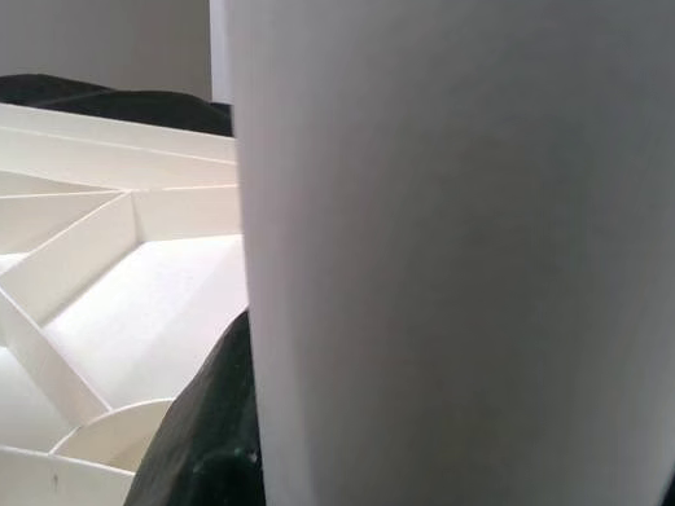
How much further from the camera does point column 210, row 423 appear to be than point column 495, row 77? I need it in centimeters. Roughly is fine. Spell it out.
two centimetres

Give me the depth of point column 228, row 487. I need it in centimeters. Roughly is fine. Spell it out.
six centimetres

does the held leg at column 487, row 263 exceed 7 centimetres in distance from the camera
no

